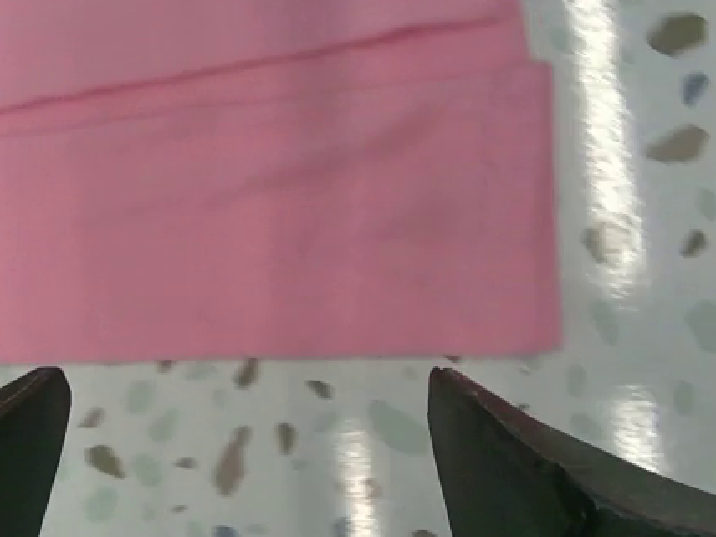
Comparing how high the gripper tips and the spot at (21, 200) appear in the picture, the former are lower.
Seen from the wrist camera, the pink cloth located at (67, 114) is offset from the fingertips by 89 mm to the left.
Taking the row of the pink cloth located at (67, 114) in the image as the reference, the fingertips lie below it.
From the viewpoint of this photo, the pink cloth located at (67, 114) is 299 mm away.
